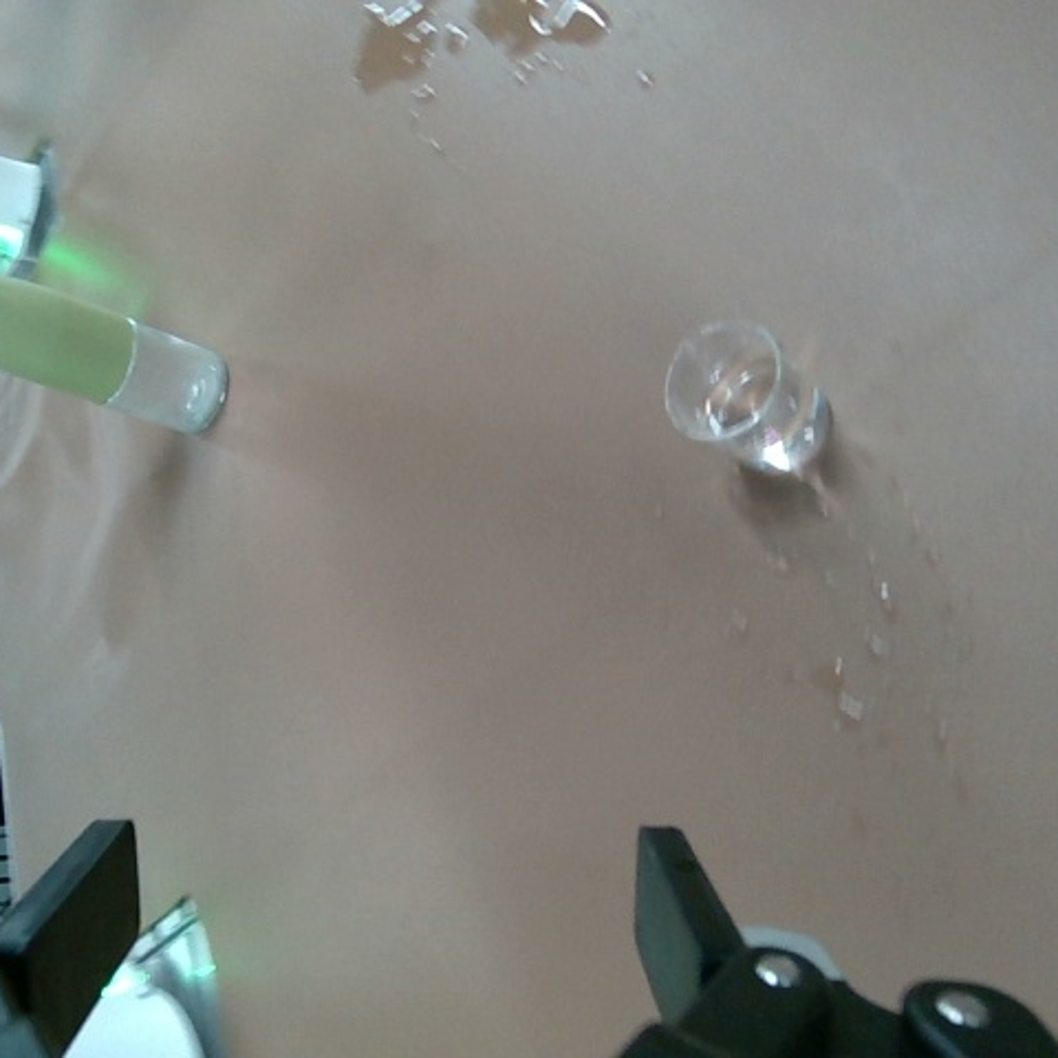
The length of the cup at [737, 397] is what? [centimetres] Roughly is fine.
Approx. 8 cm

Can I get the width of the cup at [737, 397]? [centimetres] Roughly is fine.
Approx. 5 cm

